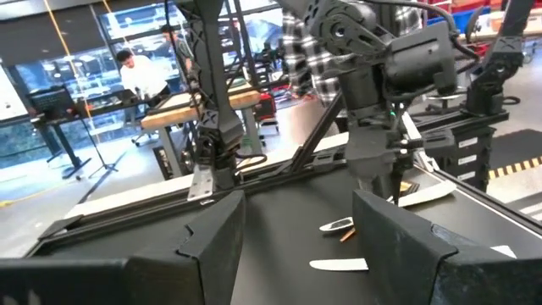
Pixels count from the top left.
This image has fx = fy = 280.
In three-dimensional space, how far apart are the surface at x=30, y=147 and the surface at x=311, y=269 in metres? Tell me briefly.

Roughly 4.60 m in a straight line.

In three-dimensional space, how far apart are the surface at x=205, y=286 and the surface at x=26, y=151 in metres? Tell me briefly.

Roughly 4.78 m in a straight line.

In three-dimensional space, how far apart are the surface at x=7, y=213 and the surface at x=129, y=26 in metres? Tell me briefly.

Roughly 2.50 m in a straight line.

What distance separates the surface at x=129, y=26 from the camera in metres? Tell me briefly.

It's 3.43 m away.

Determine whether the surface at x=30, y=147 is positioned farther from the camera than the surface at x=205, y=286. (Y/N)

Y

Please tell me the depth of the surface at x=26, y=151 as seen from the camera. [metres] Tell me briefly.

Roughly 3.58 m from the viewpoint.

Give me the range from the camera to the surface at x=68, y=68. [metres] Tell me briefly.

It's about 3.37 m away.

Depth of the surface at x=311, y=269 from the viewer in metres? Tell me briefly.

It's roughly 0.34 m from the lens.

